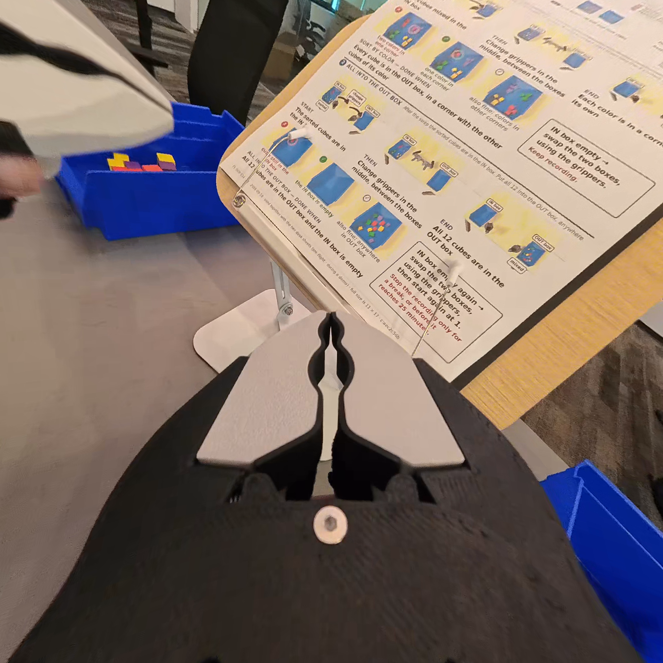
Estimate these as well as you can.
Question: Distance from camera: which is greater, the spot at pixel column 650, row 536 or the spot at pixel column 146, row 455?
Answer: I'd go with the spot at pixel column 650, row 536.

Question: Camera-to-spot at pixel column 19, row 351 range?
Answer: The spot at pixel column 19, row 351 sits about 26.6 centimetres away.

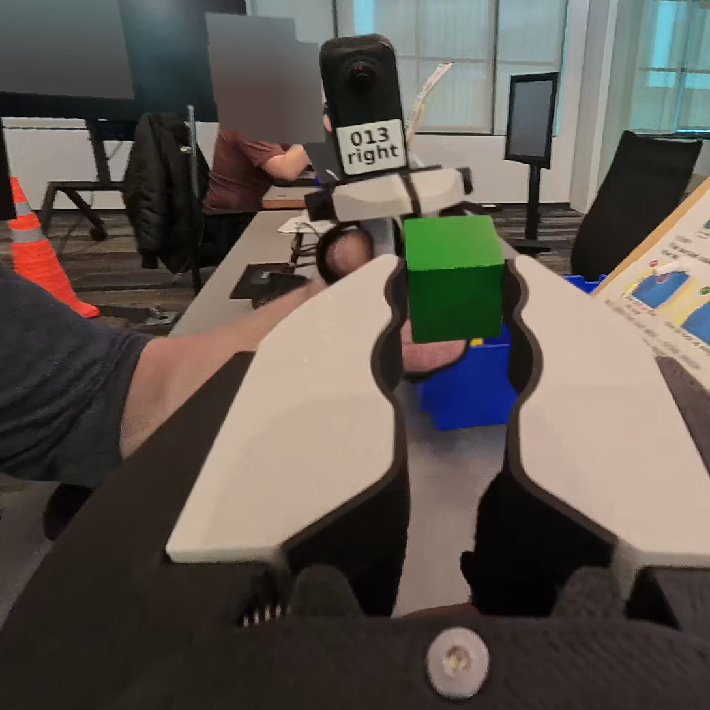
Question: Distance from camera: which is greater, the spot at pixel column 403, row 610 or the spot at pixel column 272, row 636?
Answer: I'd go with the spot at pixel column 403, row 610.

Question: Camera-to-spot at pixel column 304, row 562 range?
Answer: The spot at pixel column 304, row 562 sits about 6.9 centimetres away.

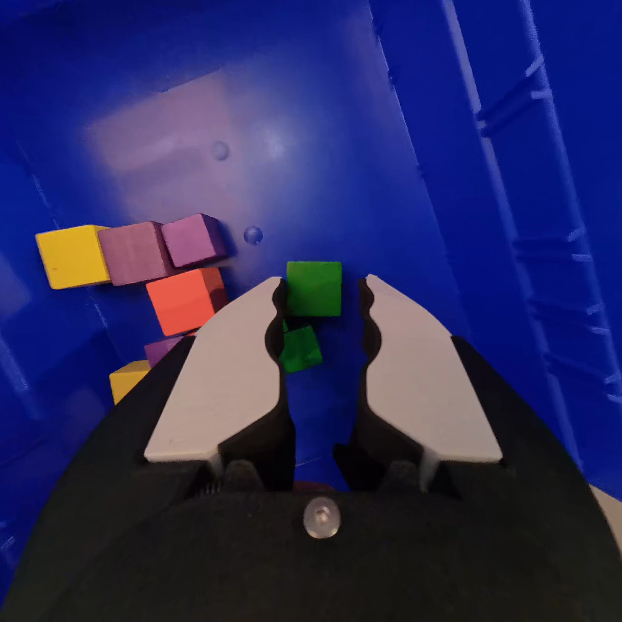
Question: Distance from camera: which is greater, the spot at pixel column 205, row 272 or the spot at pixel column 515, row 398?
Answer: I'd go with the spot at pixel column 205, row 272.

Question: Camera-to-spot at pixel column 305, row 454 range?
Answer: The spot at pixel column 305, row 454 sits about 18.1 centimetres away.

